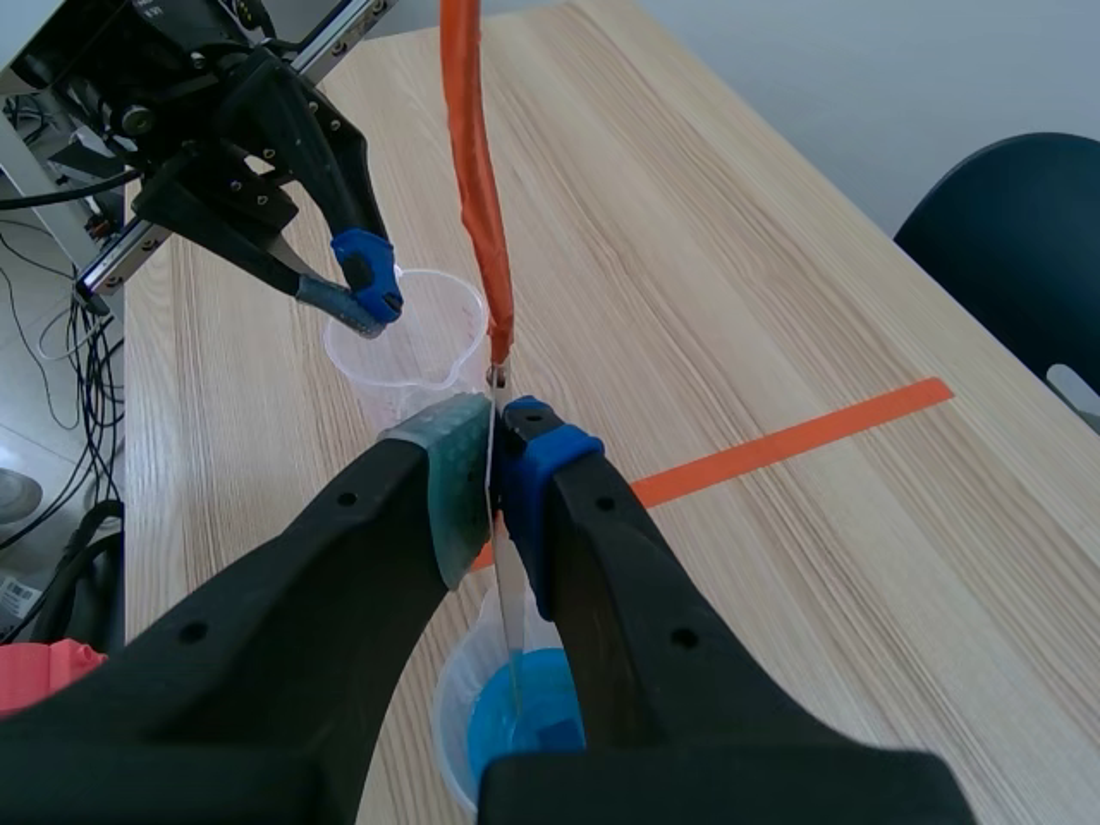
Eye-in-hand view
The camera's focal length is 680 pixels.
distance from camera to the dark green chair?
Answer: The distance from the camera to the dark green chair is 53.7 cm.
